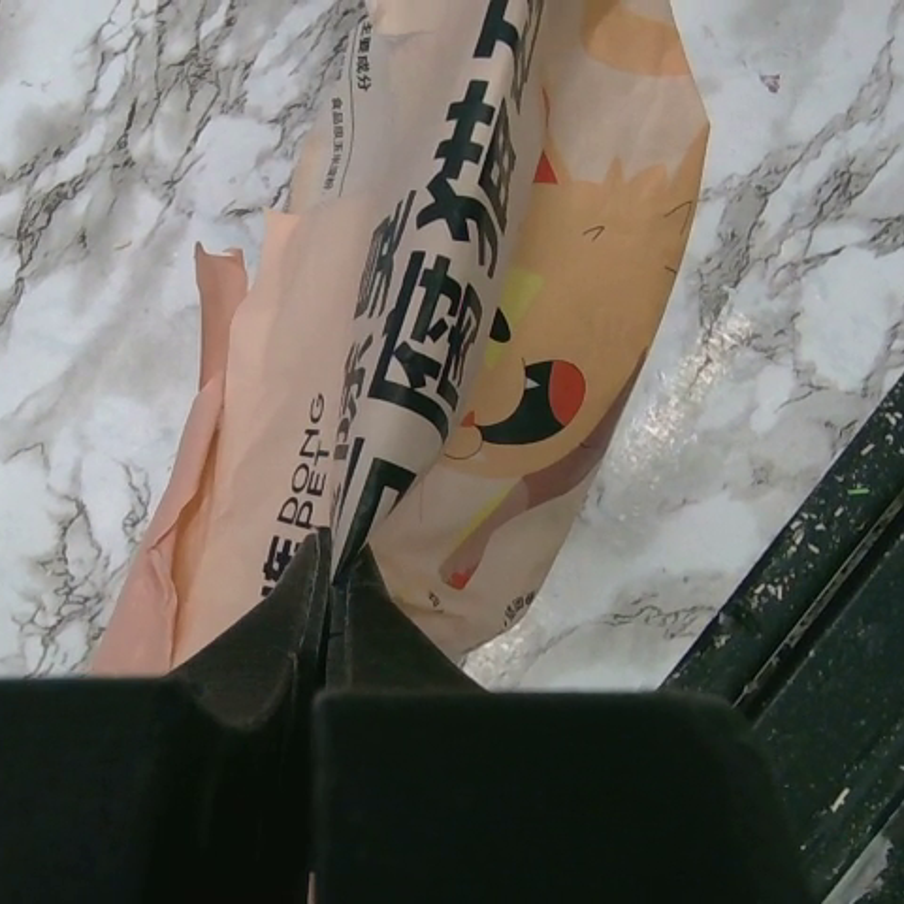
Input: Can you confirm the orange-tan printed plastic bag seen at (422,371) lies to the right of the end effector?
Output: yes
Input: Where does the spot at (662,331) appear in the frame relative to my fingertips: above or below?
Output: above
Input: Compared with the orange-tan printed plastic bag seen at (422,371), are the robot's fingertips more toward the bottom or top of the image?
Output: bottom
